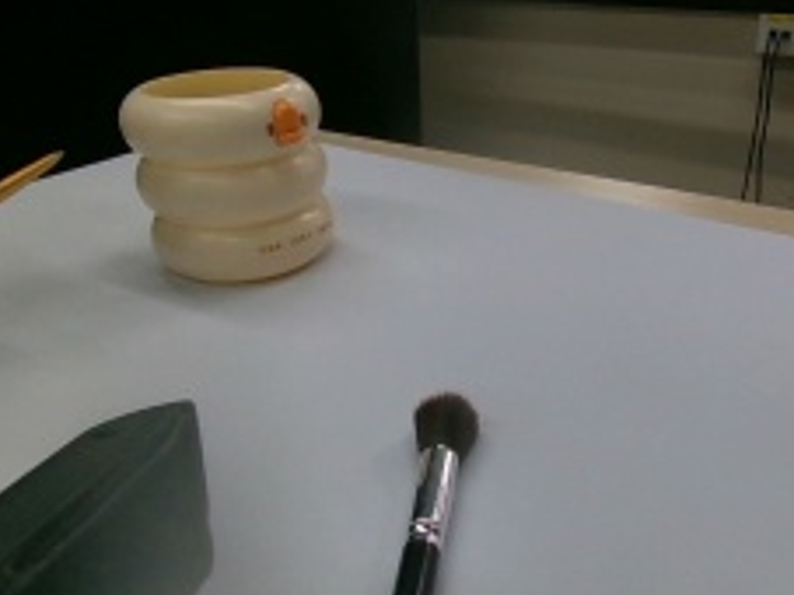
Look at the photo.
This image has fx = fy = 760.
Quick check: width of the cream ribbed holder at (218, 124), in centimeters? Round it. 10 centimeters
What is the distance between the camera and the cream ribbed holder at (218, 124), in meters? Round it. 0.37 meters
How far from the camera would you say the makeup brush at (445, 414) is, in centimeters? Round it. 28 centimeters
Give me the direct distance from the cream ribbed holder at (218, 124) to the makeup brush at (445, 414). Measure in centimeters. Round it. 20 centimeters
